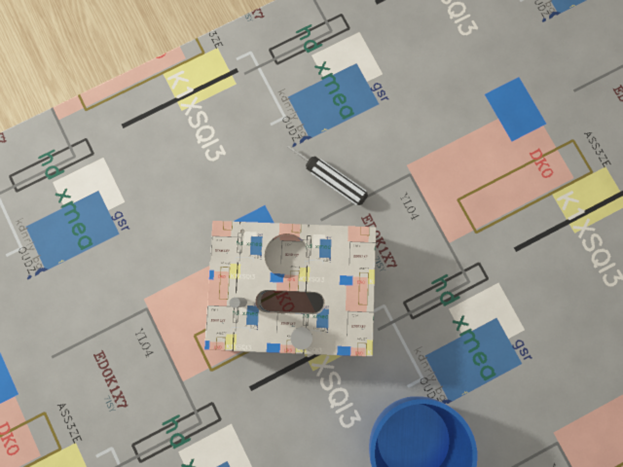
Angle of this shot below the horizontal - 83 deg
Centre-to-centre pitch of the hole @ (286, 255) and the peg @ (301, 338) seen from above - 0.08 meters
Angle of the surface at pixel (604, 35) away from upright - 90 deg
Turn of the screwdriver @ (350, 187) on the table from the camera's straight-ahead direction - 54 deg
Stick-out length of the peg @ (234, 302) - 0.06 meters
